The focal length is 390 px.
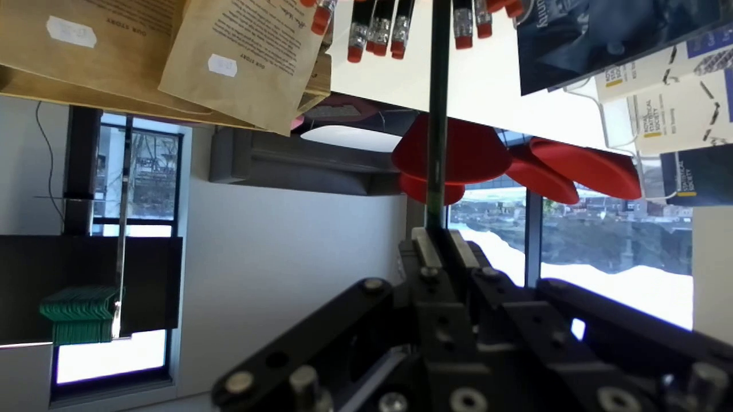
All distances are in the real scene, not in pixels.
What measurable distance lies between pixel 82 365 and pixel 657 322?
189.53 inches

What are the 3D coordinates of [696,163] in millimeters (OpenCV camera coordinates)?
(237, -30, 276)

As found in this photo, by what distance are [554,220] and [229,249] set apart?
3567 millimetres

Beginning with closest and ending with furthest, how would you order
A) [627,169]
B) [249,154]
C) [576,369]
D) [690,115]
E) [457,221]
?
1. [576,369]
2. [690,115]
3. [627,169]
4. [249,154]
5. [457,221]

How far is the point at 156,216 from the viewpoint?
4091 mm

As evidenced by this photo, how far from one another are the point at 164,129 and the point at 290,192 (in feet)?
4.80

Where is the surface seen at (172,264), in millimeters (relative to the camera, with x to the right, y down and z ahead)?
(-1423, 444, 2968)

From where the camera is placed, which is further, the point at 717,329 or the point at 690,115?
the point at 717,329

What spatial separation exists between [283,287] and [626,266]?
3522mm

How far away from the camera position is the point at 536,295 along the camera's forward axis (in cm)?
11.8

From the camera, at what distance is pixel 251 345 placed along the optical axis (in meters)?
4.29

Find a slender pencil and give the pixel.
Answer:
(438, 111)

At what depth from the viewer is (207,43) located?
0.27 m

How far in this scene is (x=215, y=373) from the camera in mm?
4106

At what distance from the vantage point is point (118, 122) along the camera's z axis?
12.479 ft

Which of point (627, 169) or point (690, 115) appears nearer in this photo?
point (690, 115)

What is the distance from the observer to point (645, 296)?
362.1 cm

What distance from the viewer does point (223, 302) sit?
414.5 cm
